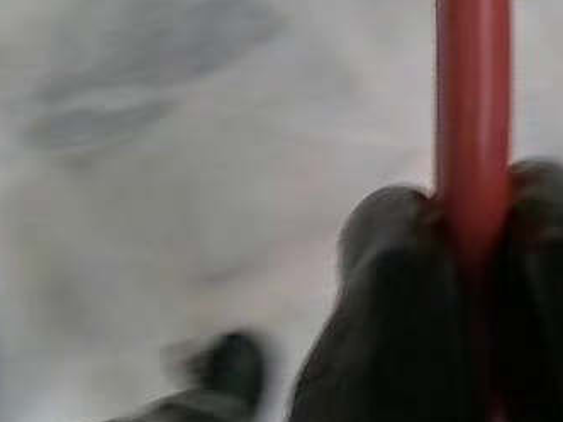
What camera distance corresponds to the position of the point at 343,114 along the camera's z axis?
0.611 metres

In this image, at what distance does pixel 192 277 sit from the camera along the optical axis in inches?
24.56

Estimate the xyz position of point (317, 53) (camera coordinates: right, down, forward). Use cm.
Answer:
(3.5, -14.5, 61.2)

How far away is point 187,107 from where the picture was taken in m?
0.624

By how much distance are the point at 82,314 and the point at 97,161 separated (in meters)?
0.137

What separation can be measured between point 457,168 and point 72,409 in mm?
615

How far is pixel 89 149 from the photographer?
0.633m

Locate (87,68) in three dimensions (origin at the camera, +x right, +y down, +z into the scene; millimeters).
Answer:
(-172, -129, 632)

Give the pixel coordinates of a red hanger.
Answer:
(477,48)

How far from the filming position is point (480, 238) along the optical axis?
0.254ft

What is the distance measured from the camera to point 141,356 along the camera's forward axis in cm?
62.6

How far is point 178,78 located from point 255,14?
90 mm

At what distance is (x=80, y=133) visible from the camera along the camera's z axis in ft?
2.079

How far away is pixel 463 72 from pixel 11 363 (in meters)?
0.632

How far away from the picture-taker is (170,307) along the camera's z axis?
62.5cm
